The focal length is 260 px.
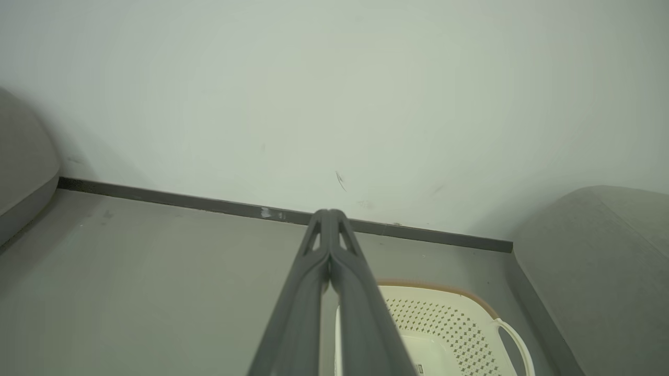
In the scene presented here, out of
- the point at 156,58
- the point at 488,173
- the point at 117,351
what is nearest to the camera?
the point at 117,351

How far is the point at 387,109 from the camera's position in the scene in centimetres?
55.5

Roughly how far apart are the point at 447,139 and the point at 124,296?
0.78m

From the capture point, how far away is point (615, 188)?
1.624ft

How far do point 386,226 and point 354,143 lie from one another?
286mm

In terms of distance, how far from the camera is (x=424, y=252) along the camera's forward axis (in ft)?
2.41

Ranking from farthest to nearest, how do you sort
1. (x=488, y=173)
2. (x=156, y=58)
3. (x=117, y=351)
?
(x=488, y=173) > (x=156, y=58) > (x=117, y=351)

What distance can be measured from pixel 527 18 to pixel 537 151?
0.29 meters

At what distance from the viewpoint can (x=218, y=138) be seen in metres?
0.62

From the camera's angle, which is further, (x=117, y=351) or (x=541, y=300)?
(x=541, y=300)

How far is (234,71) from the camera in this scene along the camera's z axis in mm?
528

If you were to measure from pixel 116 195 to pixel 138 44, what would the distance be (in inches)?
18.53

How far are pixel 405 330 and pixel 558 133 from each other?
545 mm

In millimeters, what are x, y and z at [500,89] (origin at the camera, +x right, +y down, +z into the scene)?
(335, -188, 511)

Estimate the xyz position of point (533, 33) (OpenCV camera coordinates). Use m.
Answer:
(0.362, -0.271, 0.447)

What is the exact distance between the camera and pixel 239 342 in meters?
0.49

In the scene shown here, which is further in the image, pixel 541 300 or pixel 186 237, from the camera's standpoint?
pixel 186 237

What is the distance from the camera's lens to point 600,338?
39.4 cm

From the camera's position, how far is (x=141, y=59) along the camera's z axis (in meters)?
0.52

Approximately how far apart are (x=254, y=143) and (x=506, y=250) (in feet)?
2.60

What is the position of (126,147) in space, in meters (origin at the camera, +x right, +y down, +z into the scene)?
(-0.546, -0.091, 0.656)

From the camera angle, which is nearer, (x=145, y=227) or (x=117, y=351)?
(x=117, y=351)

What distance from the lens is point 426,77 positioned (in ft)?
1.67
